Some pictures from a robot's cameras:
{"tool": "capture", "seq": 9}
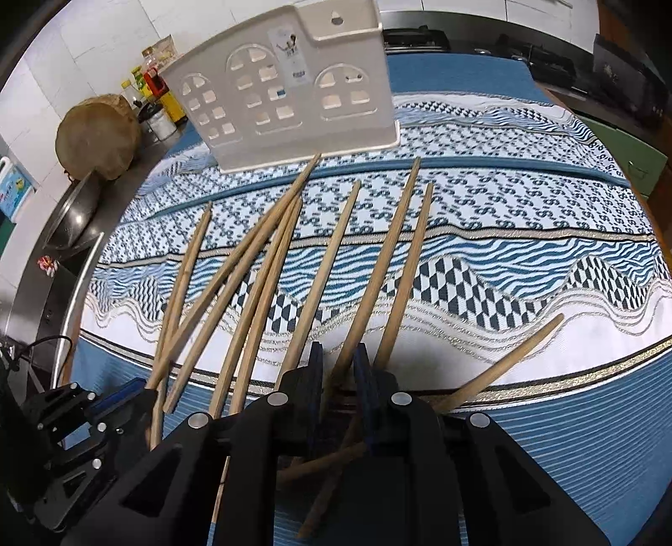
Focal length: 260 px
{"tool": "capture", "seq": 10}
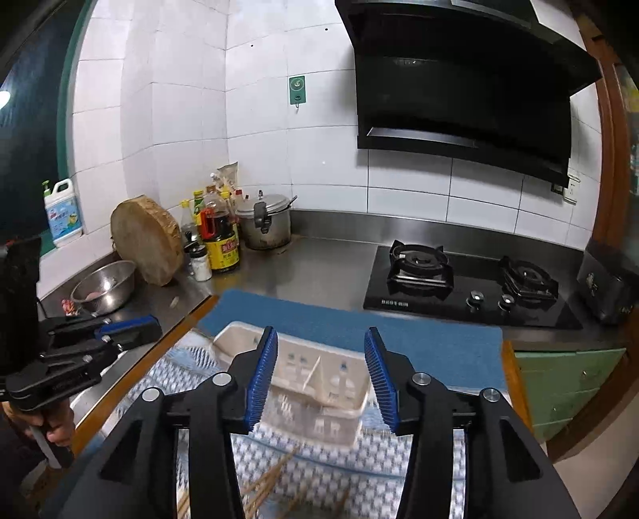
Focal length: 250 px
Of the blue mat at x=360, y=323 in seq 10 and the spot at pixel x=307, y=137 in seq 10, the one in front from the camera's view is the blue mat at x=360, y=323 in seq 10.
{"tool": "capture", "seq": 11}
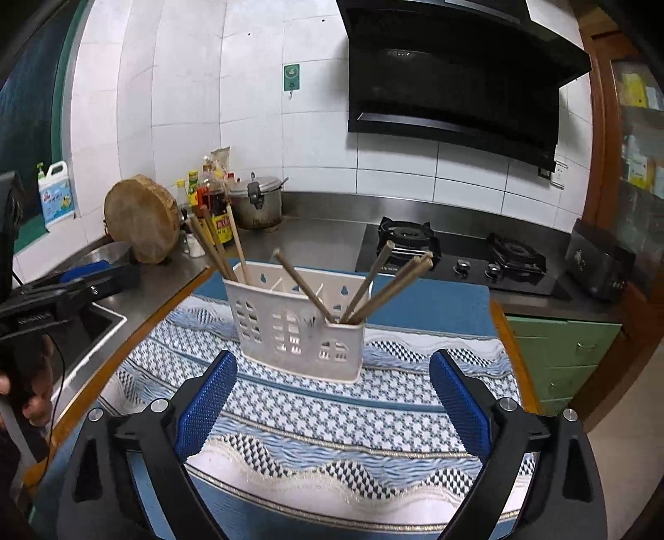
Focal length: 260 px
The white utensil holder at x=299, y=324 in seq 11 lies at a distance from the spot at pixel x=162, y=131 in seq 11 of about 90 cm.
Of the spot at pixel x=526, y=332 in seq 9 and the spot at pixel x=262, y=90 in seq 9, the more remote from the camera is the spot at pixel x=262, y=90 in seq 9.
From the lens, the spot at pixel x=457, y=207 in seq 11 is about 94 cm away.
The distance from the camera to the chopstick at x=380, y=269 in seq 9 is 15 cm.
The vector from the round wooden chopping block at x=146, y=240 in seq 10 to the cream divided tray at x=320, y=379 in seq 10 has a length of 69 cm.
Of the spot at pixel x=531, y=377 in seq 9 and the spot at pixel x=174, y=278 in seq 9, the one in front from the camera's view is the spot at pixel x=531, y=377 in seq 9.
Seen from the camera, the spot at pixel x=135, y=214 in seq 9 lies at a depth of 28 cm.
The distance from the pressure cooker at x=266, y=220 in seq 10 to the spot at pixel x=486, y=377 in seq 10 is 76 cm.
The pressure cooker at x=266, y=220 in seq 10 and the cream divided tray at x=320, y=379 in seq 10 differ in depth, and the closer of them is the cream divided tray.
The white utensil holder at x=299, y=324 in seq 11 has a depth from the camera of 31 cm.
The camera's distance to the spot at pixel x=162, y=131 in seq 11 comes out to 66 cm.
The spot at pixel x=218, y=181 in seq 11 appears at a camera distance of 75 cm.
